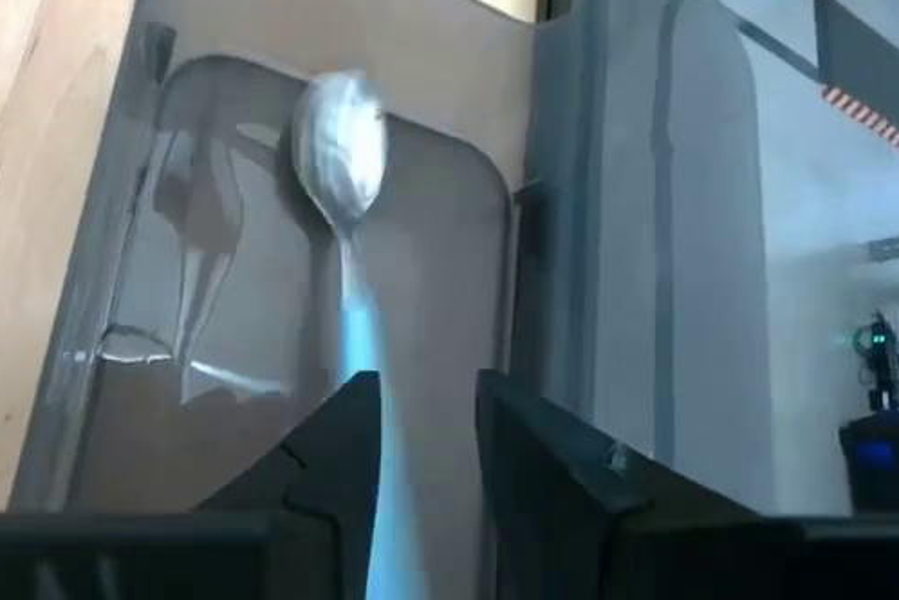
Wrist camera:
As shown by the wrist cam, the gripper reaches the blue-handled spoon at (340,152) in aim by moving up.
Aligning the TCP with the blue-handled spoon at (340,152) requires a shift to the left.
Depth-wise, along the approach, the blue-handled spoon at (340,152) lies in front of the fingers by 7.4 centimeters.
